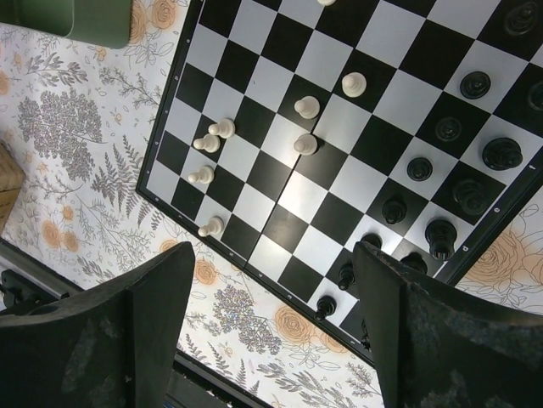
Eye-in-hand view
Could you check which is nearer to the camera, the surface at (x=86, y=185) or the surface at (x=404, y=256)? Reply in plain English.
Going with the surface at (x=404, y=256).

Next: the surface at (x=153, y=21) or the surface at (x=425, y=150), which is closer to the camera? Reply in plain English.
Looks like the surface at (x=425, y=150).

What distance separates the surface at (x=305, y=348) from the camera? Round it. Reply in plain English.
12 inches, roughly.

the depth at the surface at (x=428, y=149)? Round it. Reply in plain English.
Roughly 9 inches.

